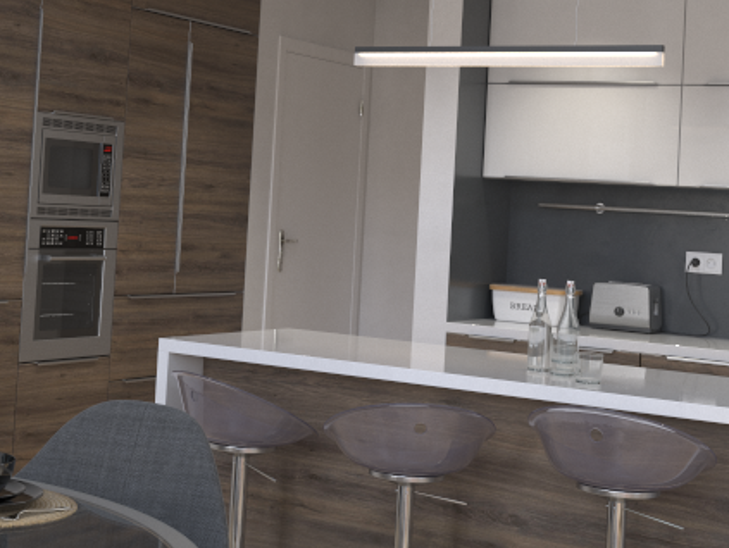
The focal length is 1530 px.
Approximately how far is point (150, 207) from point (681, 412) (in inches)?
129

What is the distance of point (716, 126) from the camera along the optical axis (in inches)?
239

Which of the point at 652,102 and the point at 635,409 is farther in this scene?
the point at 652,102

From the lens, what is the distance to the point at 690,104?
611 cm

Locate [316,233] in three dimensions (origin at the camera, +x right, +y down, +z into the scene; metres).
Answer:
(-0.25, -0.21, 8.04)

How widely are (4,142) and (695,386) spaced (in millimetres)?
2824

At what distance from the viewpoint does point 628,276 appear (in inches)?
259

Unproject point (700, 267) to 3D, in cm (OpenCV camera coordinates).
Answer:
(136, -3, 642)

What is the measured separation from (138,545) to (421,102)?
6.21 metres

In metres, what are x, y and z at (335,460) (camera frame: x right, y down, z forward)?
(-0.09, 0.56, 4.72)

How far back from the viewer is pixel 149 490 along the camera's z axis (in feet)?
9.49

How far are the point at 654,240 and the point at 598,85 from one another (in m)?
0.71

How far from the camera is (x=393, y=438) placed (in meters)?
4.16

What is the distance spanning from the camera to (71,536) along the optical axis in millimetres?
2325

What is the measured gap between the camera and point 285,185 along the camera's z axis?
7.73 meters

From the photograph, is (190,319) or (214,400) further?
(190,319)

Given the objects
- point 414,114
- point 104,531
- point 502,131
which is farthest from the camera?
point 414,114

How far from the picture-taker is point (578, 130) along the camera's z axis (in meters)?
6.33

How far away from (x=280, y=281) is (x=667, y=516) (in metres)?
3.75

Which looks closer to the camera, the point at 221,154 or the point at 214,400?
the point at 214,400

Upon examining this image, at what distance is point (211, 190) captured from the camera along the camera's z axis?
7.14 meters

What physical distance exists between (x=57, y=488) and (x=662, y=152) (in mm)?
3980

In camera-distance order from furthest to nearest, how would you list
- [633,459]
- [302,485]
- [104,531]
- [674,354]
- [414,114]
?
[414,114] → [674,354] → [302,485] → [633,459] → [104,531]
